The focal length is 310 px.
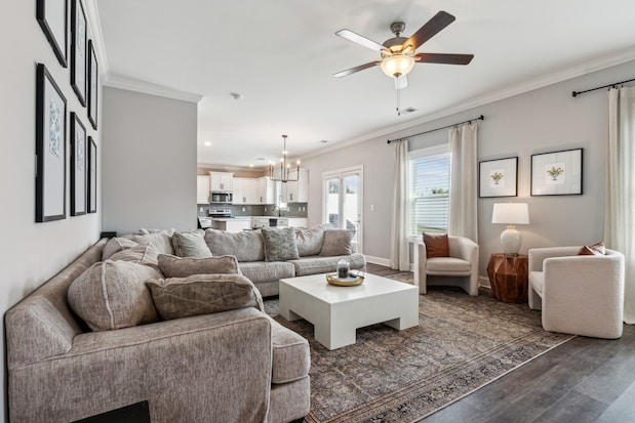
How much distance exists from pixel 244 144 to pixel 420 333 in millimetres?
5854

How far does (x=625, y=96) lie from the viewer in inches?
122

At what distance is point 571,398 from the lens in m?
1.83

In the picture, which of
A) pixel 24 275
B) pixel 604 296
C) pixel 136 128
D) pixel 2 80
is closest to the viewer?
pixel 2 80

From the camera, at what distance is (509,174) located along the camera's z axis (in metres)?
4.11

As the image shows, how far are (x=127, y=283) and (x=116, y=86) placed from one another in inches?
139

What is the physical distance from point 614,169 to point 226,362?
13.1 feet

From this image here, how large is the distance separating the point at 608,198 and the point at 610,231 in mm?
345

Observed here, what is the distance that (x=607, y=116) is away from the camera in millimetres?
3264

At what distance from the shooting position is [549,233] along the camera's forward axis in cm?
375

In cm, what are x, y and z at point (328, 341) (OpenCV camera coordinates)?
(9, 101, 243)

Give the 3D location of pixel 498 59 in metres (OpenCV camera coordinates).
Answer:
(1.90, -1.60, 3.28)

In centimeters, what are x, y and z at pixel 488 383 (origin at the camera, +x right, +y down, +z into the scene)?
(108, 109, 198)

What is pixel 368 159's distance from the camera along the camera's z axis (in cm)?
644

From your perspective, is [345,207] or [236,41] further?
[345,207]

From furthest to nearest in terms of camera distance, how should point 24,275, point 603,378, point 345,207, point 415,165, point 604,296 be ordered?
point 345,207 → point 415,165 → point 604,296 → point 603,378 → point 24,275

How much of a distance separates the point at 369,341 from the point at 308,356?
123 cm

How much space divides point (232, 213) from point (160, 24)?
27.6 ft

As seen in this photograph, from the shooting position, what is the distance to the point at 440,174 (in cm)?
508

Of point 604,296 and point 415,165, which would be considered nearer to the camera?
point 604,296

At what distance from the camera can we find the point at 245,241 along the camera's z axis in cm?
413

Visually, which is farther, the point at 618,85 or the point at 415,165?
the point at 415,165

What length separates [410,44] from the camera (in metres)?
2.42
